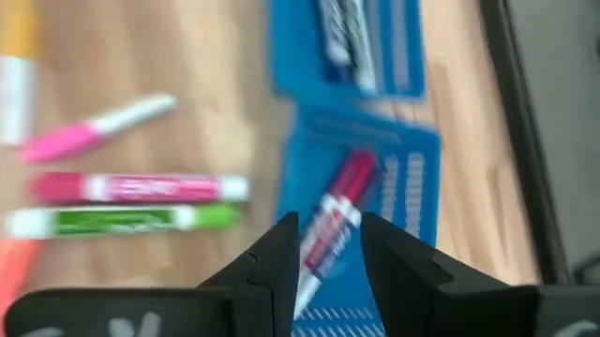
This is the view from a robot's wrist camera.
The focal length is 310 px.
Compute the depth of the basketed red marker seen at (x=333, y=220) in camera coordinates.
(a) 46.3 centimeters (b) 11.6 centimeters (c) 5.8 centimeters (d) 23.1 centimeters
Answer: d
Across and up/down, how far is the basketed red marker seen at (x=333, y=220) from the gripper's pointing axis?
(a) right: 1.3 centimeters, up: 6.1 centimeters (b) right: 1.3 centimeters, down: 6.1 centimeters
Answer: b
